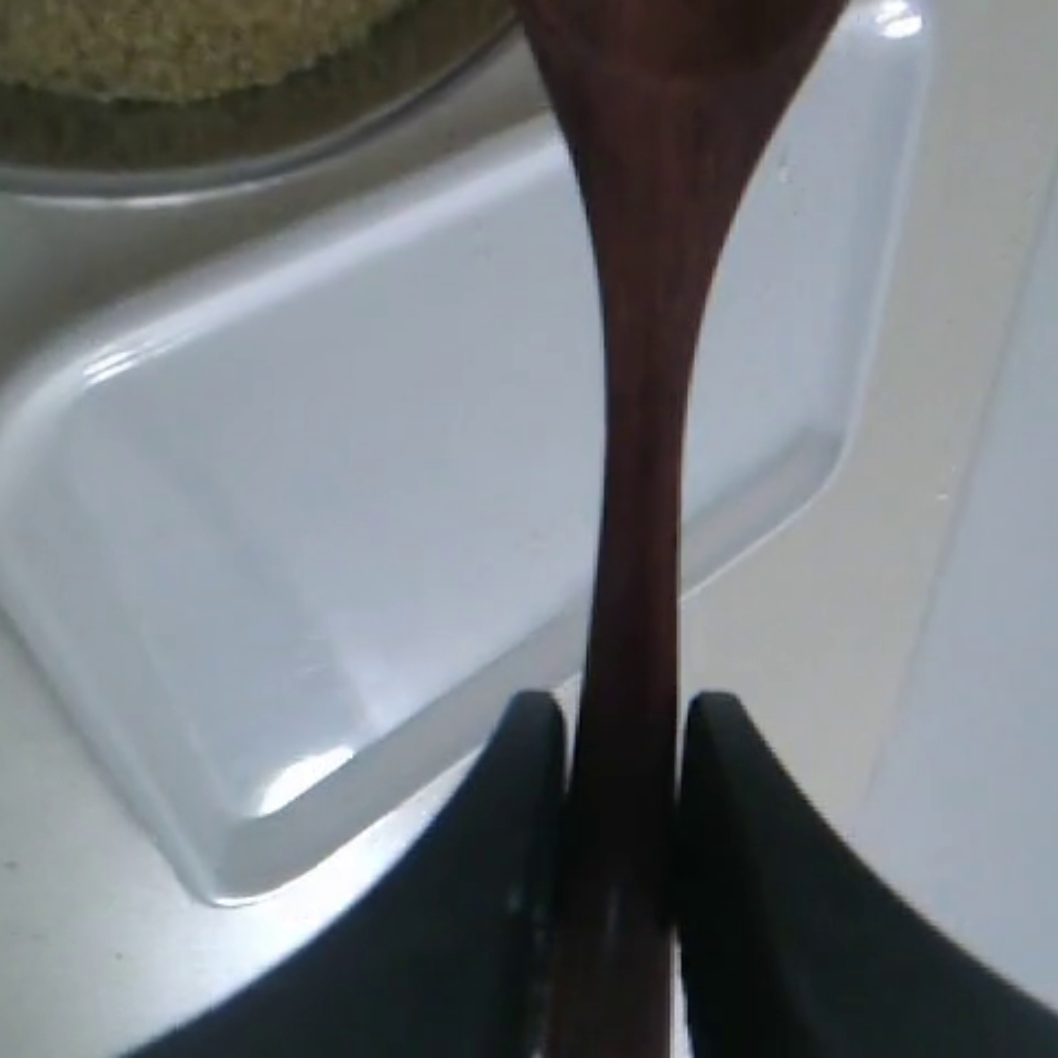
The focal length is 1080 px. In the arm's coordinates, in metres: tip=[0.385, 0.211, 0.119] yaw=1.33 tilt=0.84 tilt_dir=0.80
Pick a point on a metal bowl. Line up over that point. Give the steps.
Metal bowl: at (1, 137)
Spot straight below the gripper: (116, 304)
Gap right in the picture ≈ -0.021 m
Gap up in the picture ≈ 0.056 m
Picture right, in the arm's axes = (cos(yaw), sin(yaw)) = (cos(1.33), sin(1.33)) = (0.238, 0.971)
Picture up, in the arm's axes = (-sin(yaw), cos(yaw)) = (-0.971, 0.238)
Move = gap right * picture right + gap up * picture up = -0.021 * (0.238, 0.971) + 0.056 * (-0.971, 0.238) = (-0.059, -0.007) m
New position = tip + move = (0.385, 0.211) + (-0.059, -0.007) = (0.326, 0.204) m
Length of the move = sqrt((-0.059)^2 + (-0.007)^2) = 0.059 m
Lined up to begin with (within 0.02 m)? 0.059 >= 0.02, so no
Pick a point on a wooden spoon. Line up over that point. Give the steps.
Wooden spoon: at (671, 93)
Spot straight below the gripper: (116, 304)
Gap right in the picture ≈ 0.032 m
Gap up in the picture ≈ 0.059 m
Picture right, in the arm's axes = (cos(yaw), sin(yaw)) = (cos(1.33), sin(1.33)) = (0.238, 0.971)
Picture up, in the arm's axes = (-sin(yaw), cos(yaw)) = (-0.971, 0.238)
Move = gap right * picture right + gap up * picture up = 0.032 * (0.238, 0.971) + 0.059 * (-0.971, 0.238) = (-0.050, 0.045) m
New position = tip + move = (0.385, 0.211) + (-0.050, 0.045) = (0.335, 0.256) m
Length of the move = sqrt((-0.050)^2 + 0.045^2) = 0.067 m
Lined up to begin with (within 0.02 m)? 0.067 >= 0.02, so no
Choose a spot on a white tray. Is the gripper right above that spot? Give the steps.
White tray: at (274, 508)
Spot straight below the gripper: (116, 304)
Gap right in the picture ≈ 0.019 m
Gap up in the picture ≈ -0.064 m
Picture right, in the arm's axes = (cos(yaw), sin(yaw)) = (cos(1.33), sin(1.33)) = (0.238, 0.971)
Picture up, in the arm's axes = (-sin(yaw), cos(yaw)) = (-0.971, 0.238)
Move = gap right * picture right + gap up * picture up = 0.019 * (0.238, 0.971) + (-0.064) * (-0.971, 0.238) = (0.067, 0.003) m
New position = tip + move = (0.385, 0.211) + (0.067, 0.003) = (0.452, 0.214) m
Length of the move = sqrt(0.067^2 + 0.003^2) = 0.067 m
Lined up (within 0.02 m)? 0.067 >= 0.02, so no
